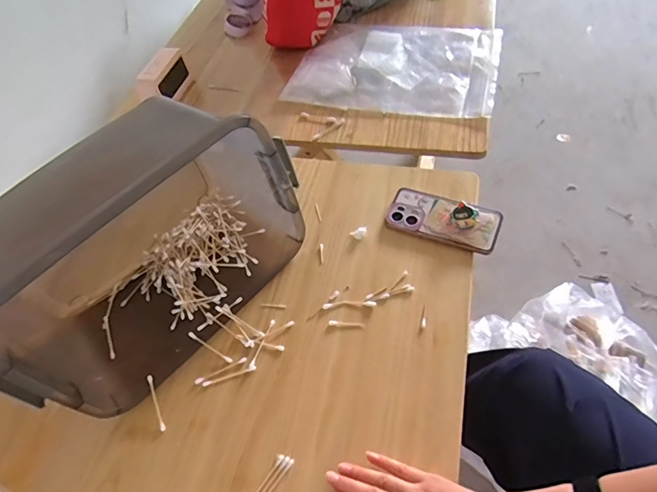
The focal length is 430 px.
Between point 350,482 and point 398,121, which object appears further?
point 398,121

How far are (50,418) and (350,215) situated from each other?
0.500m

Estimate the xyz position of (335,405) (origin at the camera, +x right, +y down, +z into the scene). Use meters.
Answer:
(0.009, 0.193, 0.525)

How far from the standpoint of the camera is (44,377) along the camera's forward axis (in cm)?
45.4

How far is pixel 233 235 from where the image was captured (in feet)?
2.218

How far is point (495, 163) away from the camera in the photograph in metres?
1.480

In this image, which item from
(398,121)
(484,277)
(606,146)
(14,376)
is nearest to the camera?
(14,376)

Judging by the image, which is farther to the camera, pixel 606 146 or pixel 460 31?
pixel 606 146

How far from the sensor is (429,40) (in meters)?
0.935

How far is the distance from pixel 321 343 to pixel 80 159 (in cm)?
37.3

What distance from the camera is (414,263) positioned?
2.045ft

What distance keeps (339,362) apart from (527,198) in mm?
1002

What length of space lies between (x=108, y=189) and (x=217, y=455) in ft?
1.106

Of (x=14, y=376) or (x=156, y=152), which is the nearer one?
(x=14, y=376)

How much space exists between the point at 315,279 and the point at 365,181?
0.204m

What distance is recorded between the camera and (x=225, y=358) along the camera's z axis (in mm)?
582

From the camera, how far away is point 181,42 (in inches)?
43.09

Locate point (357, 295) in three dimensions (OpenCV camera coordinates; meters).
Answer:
(0.040, 0.069, 0.608)

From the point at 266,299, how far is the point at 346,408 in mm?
192

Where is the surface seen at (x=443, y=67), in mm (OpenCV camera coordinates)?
(236, -365, 885)

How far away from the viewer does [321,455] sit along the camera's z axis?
501 mm

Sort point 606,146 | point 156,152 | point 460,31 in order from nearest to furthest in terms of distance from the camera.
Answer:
point 156,152 → point 460,31 → point 606,146

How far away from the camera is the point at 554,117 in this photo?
153.7 centimetres
